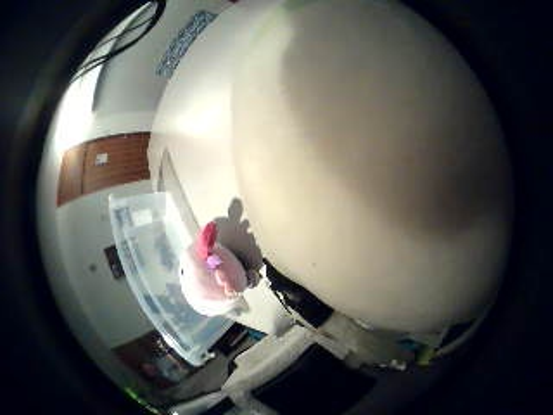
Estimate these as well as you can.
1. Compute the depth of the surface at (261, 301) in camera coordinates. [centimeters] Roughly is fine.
That's 20 cm.
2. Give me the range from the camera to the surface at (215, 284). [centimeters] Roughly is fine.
Around 13 cm.
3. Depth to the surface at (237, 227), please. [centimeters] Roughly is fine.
I'd estimate 18 cm.
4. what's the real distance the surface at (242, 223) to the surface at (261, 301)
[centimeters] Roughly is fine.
Roughly 15 cm in a straight line.
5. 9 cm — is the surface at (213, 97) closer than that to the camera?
no
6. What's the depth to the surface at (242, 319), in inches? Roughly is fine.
Somewhere near 11 in.
